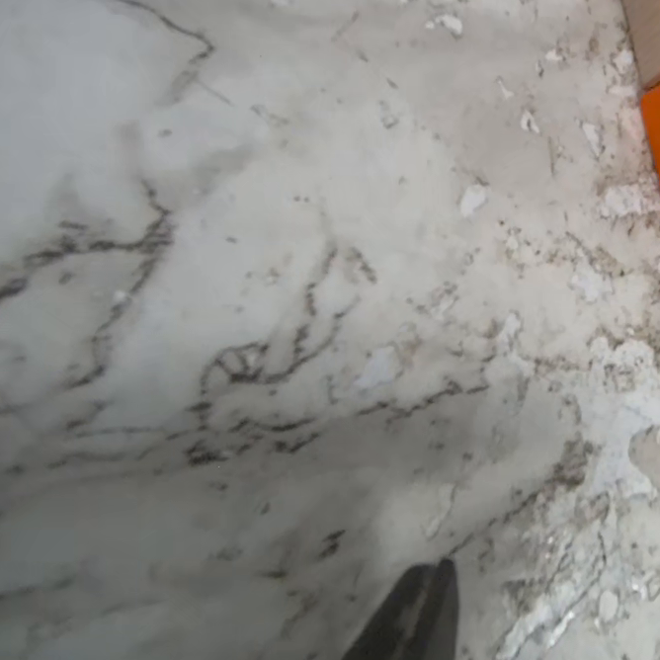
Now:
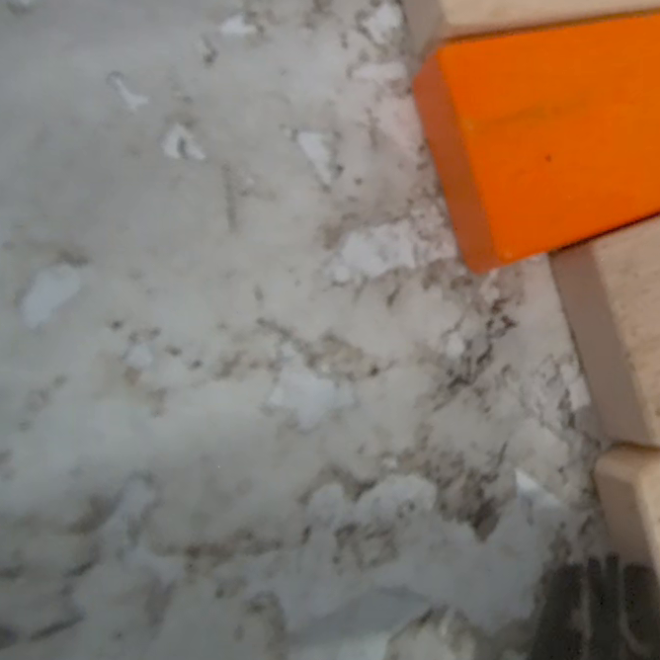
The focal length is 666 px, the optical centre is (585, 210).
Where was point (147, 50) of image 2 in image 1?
[512, 65]
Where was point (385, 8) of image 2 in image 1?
[624, 52]
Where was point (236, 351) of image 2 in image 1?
[556, 248]
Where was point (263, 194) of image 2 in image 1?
[567, 157]
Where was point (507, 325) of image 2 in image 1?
out of view
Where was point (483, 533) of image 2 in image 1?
out of view
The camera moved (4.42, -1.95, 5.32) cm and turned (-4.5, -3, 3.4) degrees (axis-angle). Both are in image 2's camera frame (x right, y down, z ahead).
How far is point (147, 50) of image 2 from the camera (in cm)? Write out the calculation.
Same point in image 1: (512, 65)
Lens distortion: small, but non-square pixels can throw off triangulation
Estimated depth ≈ 8.2 cm
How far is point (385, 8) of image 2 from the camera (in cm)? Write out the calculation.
Same point in image 1: (624, 52)
Lens distortion: small, but non-square pixels can throw off triangulation
Estimated depth ≈ 9.8 cm
